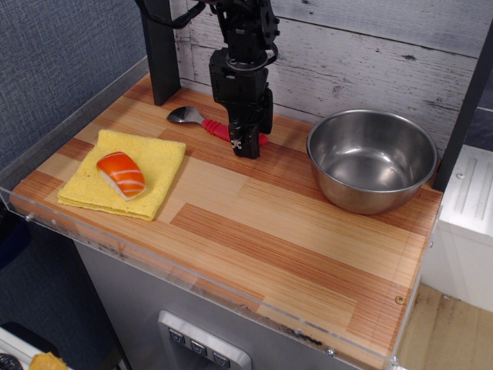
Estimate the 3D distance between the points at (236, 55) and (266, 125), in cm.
11.6
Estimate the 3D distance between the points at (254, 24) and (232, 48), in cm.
2.9
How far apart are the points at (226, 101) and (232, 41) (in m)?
0.07
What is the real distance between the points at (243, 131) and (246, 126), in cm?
0.6
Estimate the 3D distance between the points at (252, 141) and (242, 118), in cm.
3.0
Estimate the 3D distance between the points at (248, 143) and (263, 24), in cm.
12.4
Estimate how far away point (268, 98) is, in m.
0.50
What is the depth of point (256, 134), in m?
0.47
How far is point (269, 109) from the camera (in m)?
0.51
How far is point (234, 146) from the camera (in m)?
0.47
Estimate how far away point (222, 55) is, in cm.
45.5
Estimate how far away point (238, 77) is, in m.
0.45
